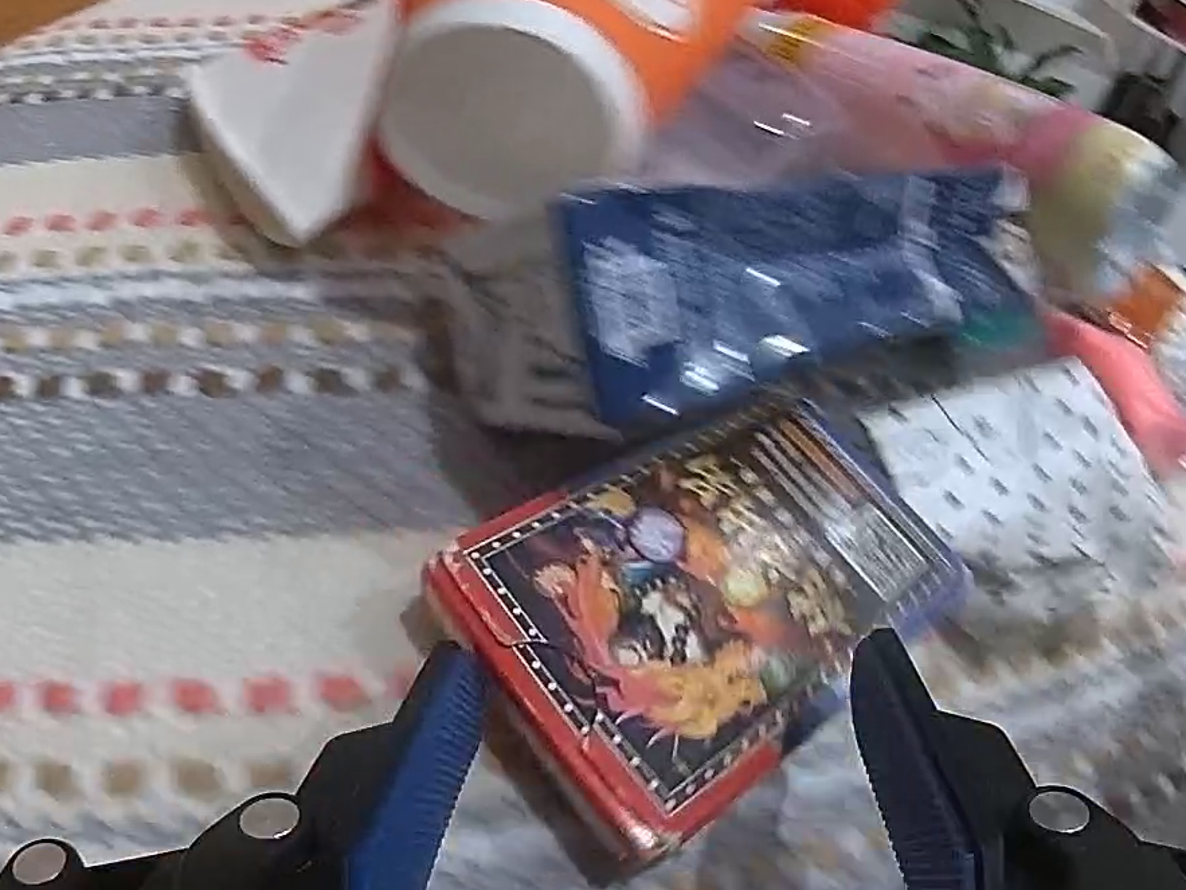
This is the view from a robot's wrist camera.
The distance between the lens and the folded white paper is 19 centimeters.
The camera sees the red-and-blue printed box at a depth of 14 centimeters.
In reality, the red-and-blue printed box is 6 centimeters wide.
